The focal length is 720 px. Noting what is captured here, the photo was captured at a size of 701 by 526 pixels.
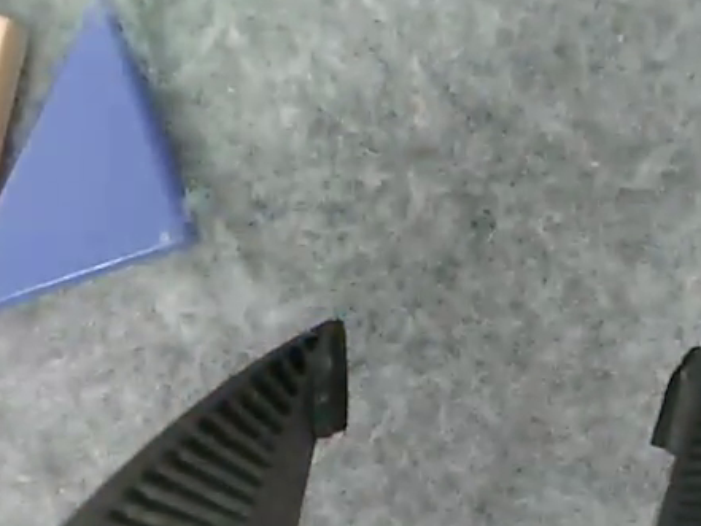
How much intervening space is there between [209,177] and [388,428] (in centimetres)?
6.4

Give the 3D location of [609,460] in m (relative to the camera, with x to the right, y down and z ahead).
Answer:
(0.055, 0.041, 0.153)

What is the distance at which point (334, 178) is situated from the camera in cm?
14.7

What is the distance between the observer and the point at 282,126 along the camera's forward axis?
145 mm

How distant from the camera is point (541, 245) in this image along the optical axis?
148 millimetres

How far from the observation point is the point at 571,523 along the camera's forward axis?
0.15 meters

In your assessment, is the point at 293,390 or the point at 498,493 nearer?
the point at 293,390

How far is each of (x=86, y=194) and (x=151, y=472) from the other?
0.214 ft

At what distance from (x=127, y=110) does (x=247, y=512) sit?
0.267ft

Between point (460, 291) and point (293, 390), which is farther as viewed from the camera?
point (460, 291)

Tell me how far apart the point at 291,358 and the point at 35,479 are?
0.07 metres

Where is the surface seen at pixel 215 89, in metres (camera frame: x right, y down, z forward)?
(-0.027, -0.035, 0.143)

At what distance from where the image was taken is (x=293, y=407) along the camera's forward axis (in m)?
0.11

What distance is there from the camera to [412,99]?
5.68 inches

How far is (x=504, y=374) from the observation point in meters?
0.15

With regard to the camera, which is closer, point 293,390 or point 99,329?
point 293,390

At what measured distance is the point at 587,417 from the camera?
15.2cm

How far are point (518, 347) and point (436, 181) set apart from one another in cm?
3.9

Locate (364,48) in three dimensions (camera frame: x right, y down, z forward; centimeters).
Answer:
(0.3, -4.3, 14.3)

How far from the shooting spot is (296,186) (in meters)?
0.15

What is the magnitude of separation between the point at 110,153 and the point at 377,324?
0.06m
